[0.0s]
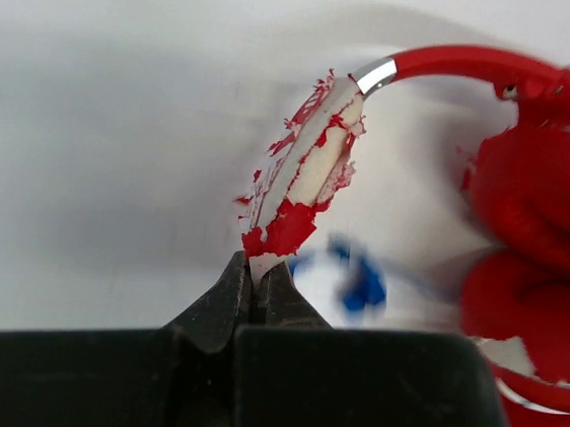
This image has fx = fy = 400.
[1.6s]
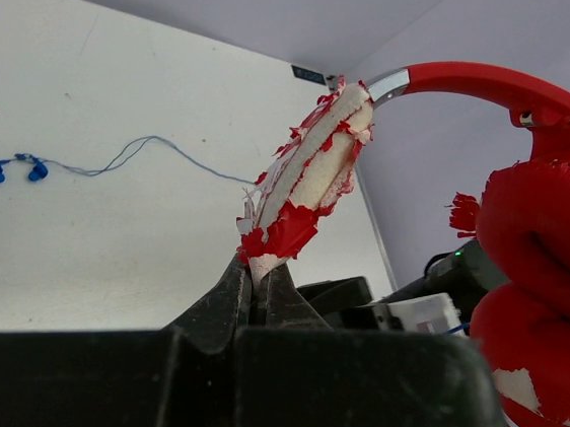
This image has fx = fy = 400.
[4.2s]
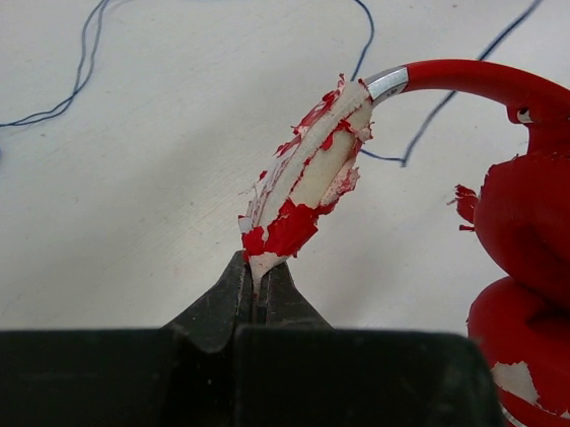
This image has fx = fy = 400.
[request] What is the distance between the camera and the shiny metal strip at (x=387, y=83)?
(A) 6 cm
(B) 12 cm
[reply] B
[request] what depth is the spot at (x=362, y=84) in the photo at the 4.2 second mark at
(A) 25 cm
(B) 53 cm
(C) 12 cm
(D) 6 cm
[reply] C
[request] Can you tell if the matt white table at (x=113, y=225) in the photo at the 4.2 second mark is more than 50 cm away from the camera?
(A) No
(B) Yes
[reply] A
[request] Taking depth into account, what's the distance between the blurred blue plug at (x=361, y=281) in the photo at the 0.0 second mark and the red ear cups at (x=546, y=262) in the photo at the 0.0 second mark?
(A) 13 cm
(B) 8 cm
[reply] B
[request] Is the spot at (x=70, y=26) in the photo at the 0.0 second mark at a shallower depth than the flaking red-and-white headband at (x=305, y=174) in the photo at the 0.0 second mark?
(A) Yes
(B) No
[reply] B
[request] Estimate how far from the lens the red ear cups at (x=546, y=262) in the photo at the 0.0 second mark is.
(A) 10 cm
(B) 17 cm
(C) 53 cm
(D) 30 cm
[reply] B
